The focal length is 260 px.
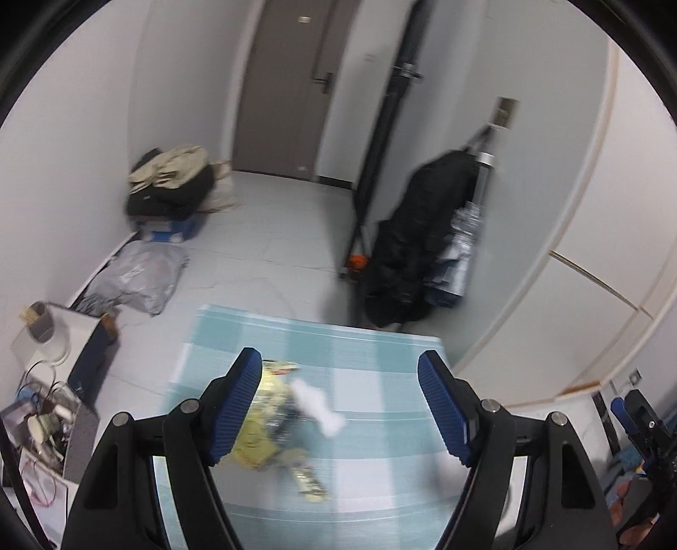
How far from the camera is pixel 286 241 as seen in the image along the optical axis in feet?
4.608

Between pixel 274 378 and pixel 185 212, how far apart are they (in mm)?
978

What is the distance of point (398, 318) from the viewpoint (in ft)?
1.974

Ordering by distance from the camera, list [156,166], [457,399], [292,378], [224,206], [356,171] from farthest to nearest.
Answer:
[356,171]
[224,206]
[156,166]
[292,378]
[457,399]

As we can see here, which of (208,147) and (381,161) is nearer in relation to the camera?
(381,161)

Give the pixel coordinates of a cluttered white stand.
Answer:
(79, 329)

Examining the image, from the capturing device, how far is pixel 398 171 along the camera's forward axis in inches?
39.95

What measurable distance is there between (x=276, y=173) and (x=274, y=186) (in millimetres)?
377

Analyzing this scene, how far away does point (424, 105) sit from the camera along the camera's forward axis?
2.628 ft

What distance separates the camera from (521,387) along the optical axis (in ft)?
2.046

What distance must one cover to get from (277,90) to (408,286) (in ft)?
7.275

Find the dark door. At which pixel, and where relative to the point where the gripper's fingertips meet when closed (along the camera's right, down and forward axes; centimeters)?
(288, 85), offset (-43.2, -180.3, 160.1)

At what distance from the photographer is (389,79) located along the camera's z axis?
5.113 feet

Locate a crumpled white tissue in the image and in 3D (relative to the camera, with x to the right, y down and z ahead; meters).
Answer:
[317, 402], at (-0.024, 0.141, 0.298)

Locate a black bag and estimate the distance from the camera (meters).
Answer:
(415, 254), 0.525 meters

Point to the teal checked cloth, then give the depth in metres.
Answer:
(372, 351), 0.414 metres

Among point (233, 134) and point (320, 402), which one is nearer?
point (320, 402)

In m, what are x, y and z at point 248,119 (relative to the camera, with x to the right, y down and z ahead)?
(-0.815, -1.534, 1.914)

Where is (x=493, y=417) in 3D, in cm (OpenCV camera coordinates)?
(4.9, 4.1, 6.4)

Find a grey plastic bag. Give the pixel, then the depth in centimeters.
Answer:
(136, 275), 75.1 centimeters

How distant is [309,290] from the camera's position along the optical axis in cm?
114.4

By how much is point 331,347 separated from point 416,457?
0.214m

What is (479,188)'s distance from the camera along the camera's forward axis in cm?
44.7
